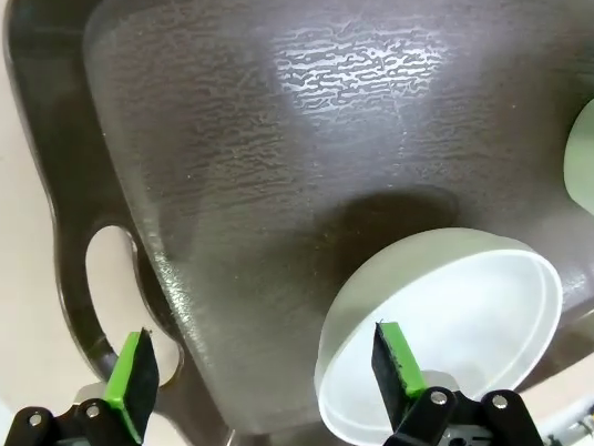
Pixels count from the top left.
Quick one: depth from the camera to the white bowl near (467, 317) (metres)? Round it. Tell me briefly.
I'd estimate 0.18 metres.

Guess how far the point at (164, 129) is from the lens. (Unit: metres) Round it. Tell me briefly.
Roughly 0.14 metres.

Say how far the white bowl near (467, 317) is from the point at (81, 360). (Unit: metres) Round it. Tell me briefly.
0.20 metres

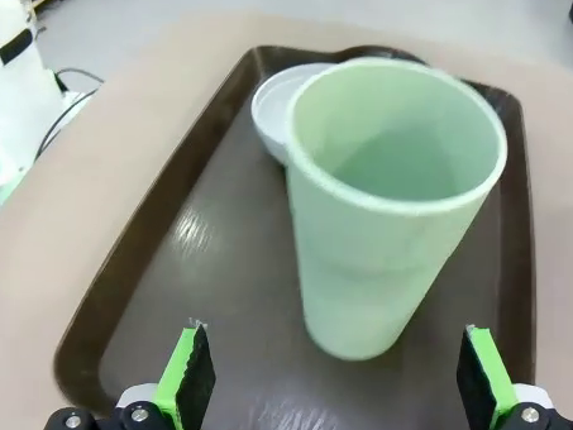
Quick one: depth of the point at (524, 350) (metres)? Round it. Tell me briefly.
I'd estimate 0.25 metres.

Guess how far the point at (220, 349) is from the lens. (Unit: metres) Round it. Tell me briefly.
Roughly 0.28 metres.

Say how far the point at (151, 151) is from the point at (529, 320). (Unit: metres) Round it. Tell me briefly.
0.34 metres

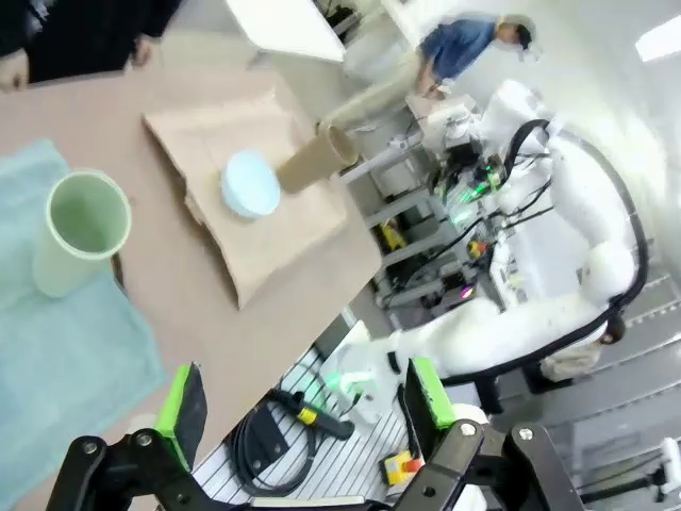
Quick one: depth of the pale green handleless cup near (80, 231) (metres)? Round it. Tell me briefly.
I'd estimate 0.38 metres.

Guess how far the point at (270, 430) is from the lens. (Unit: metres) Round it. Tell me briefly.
Roughly 0.72 metres.

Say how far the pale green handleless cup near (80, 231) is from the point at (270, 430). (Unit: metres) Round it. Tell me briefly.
0.53 metres

